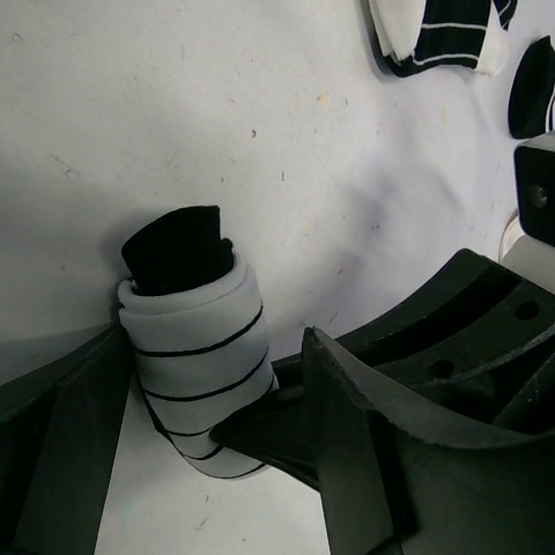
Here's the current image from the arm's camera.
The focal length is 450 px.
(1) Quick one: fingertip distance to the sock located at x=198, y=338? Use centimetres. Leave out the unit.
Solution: 1.3
